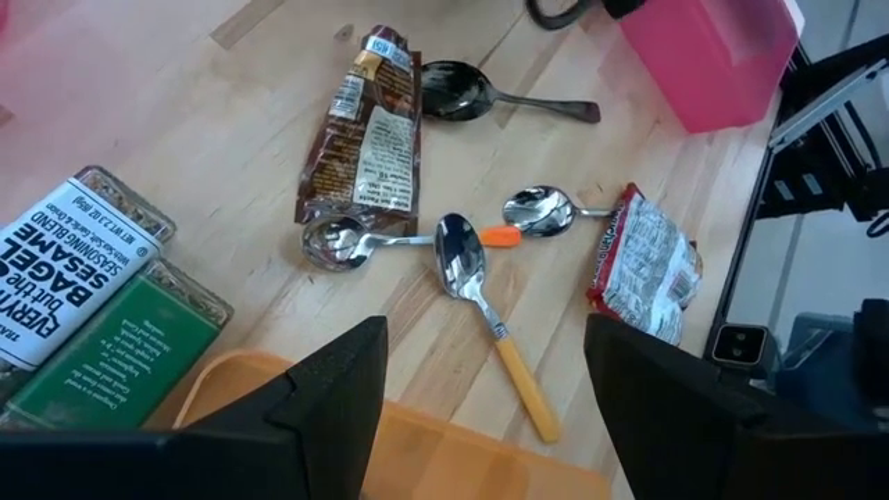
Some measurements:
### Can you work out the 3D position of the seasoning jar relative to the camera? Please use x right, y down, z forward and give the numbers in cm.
[-14.4, 1.7, 17.6]

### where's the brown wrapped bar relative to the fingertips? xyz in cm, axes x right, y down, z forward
[-6.1, -9.3, 16.5]

